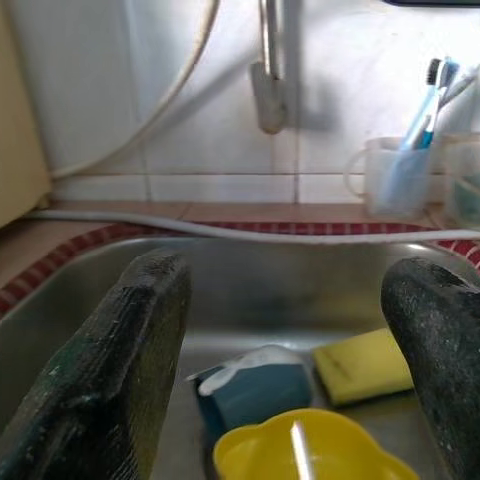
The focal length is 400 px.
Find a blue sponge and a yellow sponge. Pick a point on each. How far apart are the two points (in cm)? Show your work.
Blue sponge: pixel (252, 384), depth ≈ 34.0 cm
Yellow sponge: pixel (363, 366), depth ≈ 40.4 cm
Difference in the image plane ≈ 11.2 cm
Depth difference = 40.4 - 34.0 = 6.4 cm
Distance = √(difference in the image plane² + depth difference²) = √(11.2² + 6.4²) = 12.9 cm
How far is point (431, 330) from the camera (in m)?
0.08
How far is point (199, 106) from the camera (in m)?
0.46
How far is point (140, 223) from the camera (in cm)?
44.1
